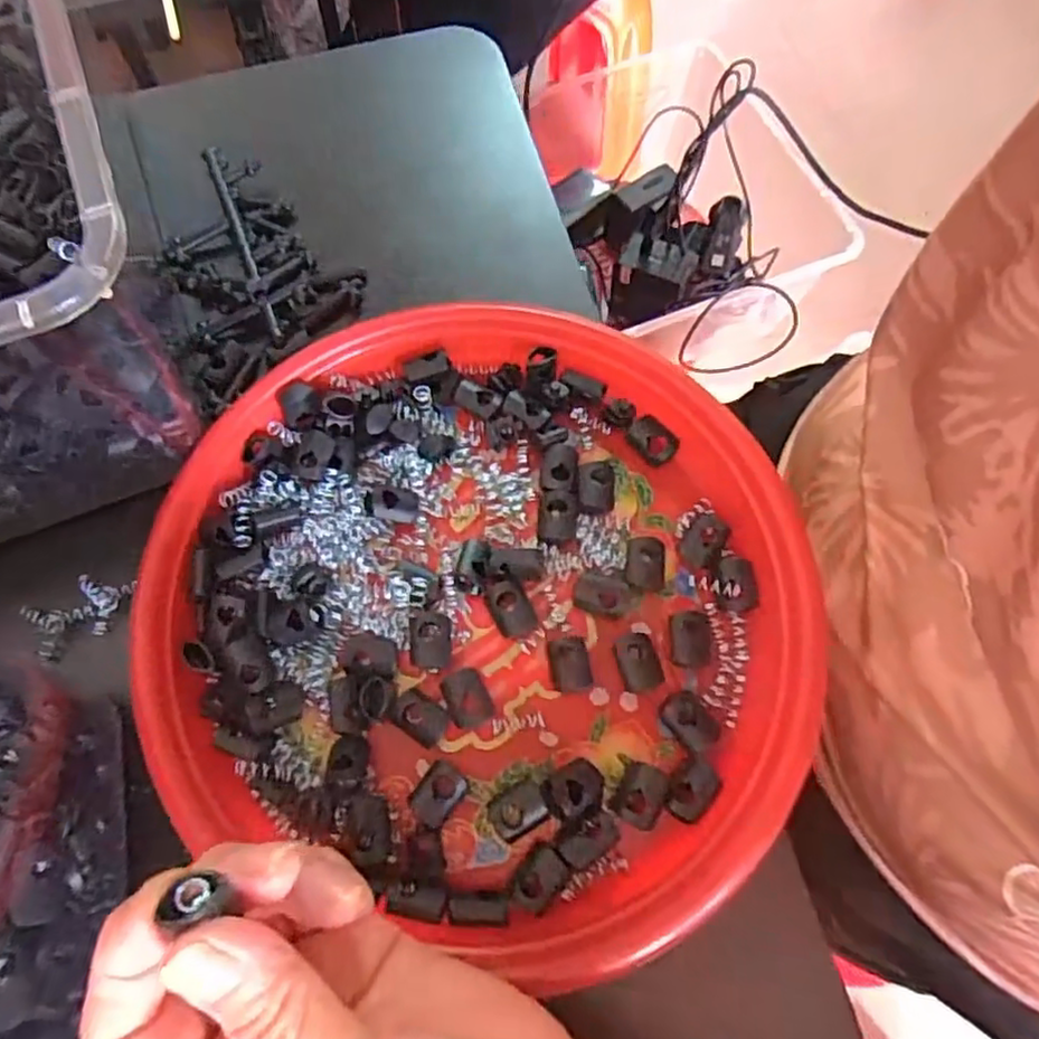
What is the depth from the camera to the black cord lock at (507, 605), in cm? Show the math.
Edges: (498, 581), (525, 638)
True span across the line of sight ≈ 2.4 cm
Span in the image = √((525 - 498)² + (638 - 581)²) = 63 px
Focal length ≈ 730 px
Distance = focal length · true span / span in the image = 730 · 2.4 / 63 = 27.8 cm
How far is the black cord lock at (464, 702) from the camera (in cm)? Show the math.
Edges: (456, 669), (478, 728)
True span across the line of sight ≈ 2.3 cm
Span in the image = √((478 - 456)² + (728 - 669)²) = 63 px
Distance = focal length · true span / span in the image = 730 · 2.3 / 63 = 26.7 cm
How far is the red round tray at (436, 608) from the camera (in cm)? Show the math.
Edges: (129, 651), (825, 651)
True span across the line of sight ≈ 26.3 cm
Span in the image = 825 - 129 = 696 px
Distance = focal length · true span / span in the image = 730 · 26.3 / 696 = 27.6 cm
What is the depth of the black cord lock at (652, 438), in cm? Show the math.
Edges: (632, 420), (673, 458)
True span across the line of sight ≈ 2.3 cm
Span in the image = √((673 - 632)² + (458 - 420)²) = 56 px
Distance = focal length · true span / span in the image = 730 · 2.3 / 56 = 30.0 cm
